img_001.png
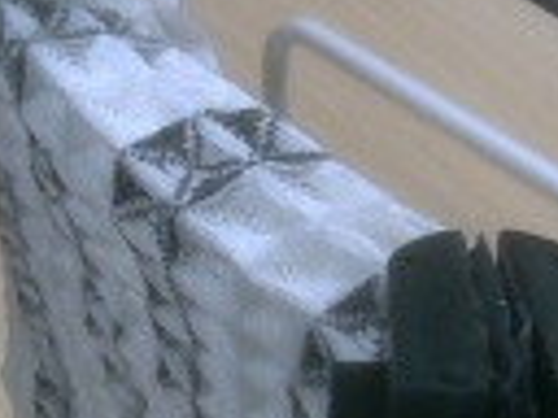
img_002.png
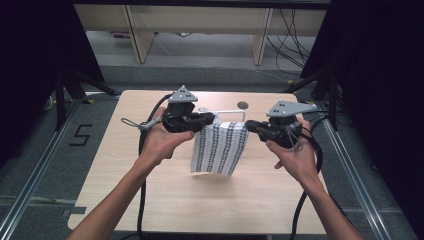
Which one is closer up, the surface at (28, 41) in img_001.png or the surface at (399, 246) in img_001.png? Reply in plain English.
the surface at (399, 246) in img_001.png

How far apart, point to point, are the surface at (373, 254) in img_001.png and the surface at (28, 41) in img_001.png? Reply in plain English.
The distance is about 8.1 cm.

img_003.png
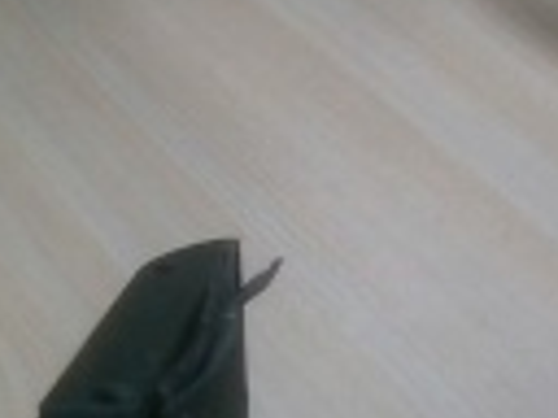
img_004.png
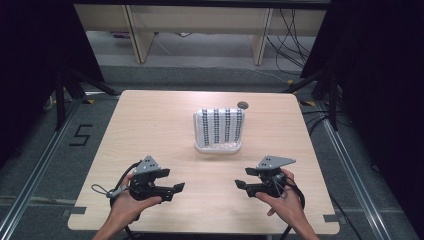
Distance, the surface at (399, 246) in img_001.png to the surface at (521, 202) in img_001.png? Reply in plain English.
The distance is about 39.6 cm.

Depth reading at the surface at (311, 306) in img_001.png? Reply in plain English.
Somewhere near 9.8 cm.

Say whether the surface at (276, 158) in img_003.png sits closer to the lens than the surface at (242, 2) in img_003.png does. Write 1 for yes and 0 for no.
1

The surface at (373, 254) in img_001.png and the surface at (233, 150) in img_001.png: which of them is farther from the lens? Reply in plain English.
That's the surface at (233, 150) in img_001.png.

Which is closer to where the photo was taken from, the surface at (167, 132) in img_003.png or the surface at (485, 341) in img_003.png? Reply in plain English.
The surface at (485, 341) in img_003.png, it seems.

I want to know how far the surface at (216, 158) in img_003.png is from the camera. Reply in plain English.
About 25.4 cm.

